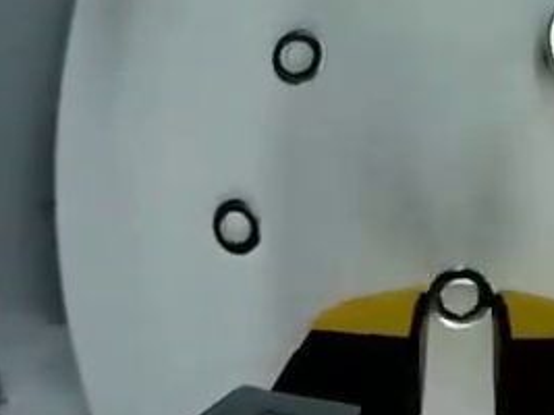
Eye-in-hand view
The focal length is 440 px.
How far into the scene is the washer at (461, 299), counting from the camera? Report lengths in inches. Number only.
5
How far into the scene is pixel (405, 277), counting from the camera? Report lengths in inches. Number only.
5
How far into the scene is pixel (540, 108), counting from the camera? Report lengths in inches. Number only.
5
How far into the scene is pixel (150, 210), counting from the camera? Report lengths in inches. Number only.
7
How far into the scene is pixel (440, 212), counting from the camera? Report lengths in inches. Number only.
5
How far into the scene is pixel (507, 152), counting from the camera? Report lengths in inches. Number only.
5
